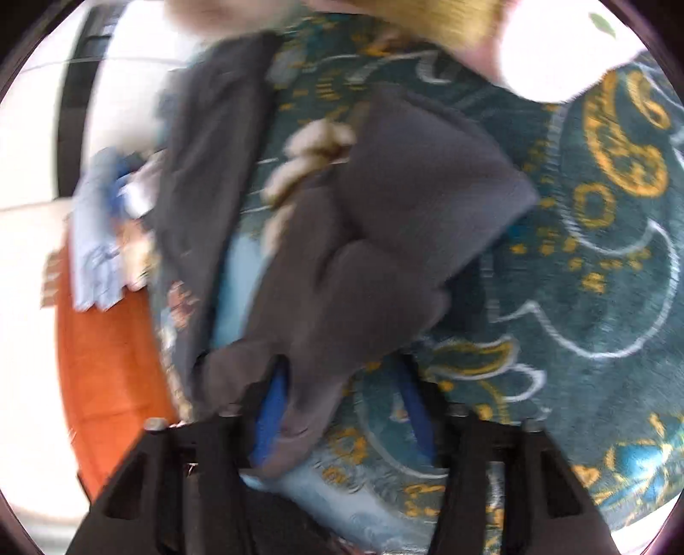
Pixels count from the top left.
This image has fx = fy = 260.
The range from the camera to point column 235, row 173 is 229 mm.
Straight-line distance, point column 416, row 79 to point column 542, row 272: 115 mm.
The vector from point column 453, row 101 to point column 235, row 173 has a length of 213 mm.
